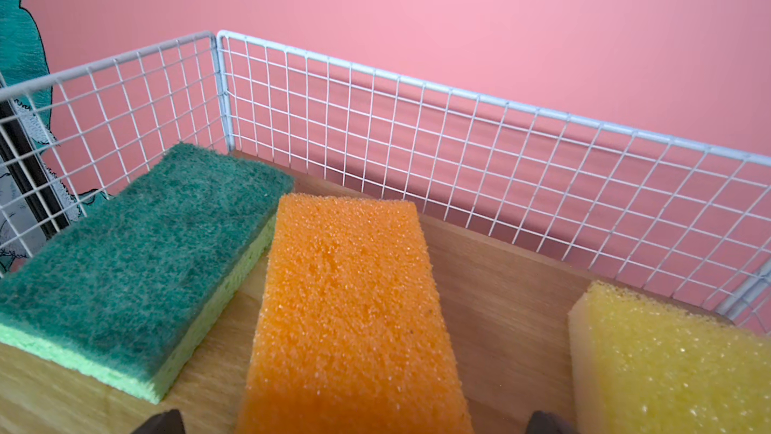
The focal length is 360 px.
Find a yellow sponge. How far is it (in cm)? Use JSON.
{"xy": [701, 407], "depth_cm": 11.2}
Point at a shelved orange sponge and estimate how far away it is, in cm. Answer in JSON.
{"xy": [353, 421], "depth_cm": 10.1}
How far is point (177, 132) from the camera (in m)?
0.447
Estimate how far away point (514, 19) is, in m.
0.259
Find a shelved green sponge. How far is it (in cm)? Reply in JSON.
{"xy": [113, 304], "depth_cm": 12.4}
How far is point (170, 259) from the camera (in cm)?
14.1
